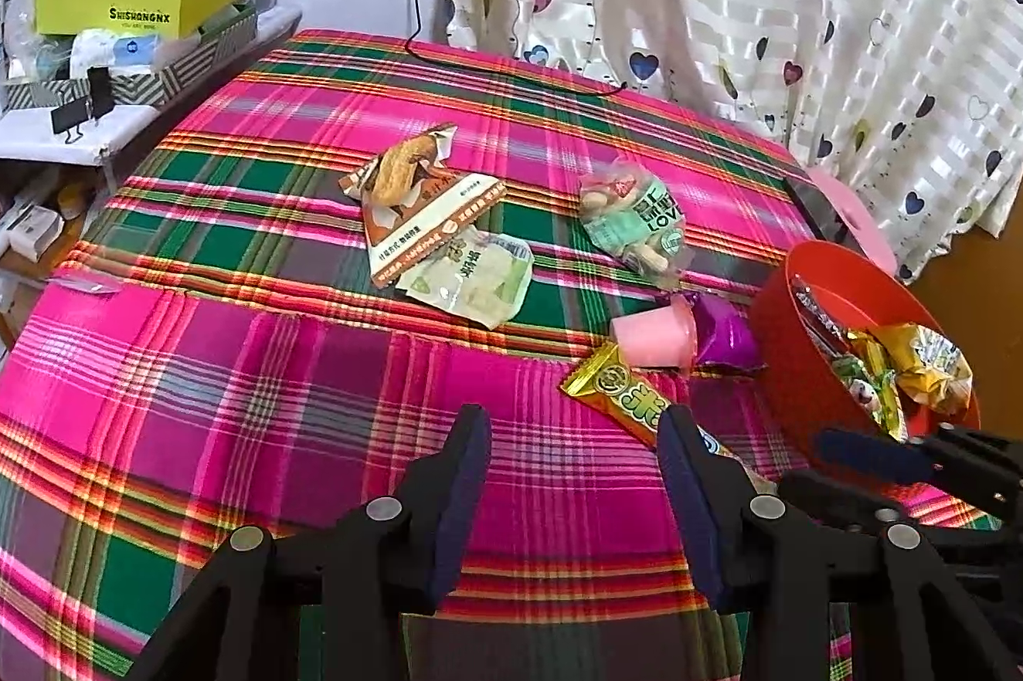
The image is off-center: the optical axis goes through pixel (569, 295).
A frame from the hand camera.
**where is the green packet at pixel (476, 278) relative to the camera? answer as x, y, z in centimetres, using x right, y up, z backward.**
-4.9, 1.0, -25.0

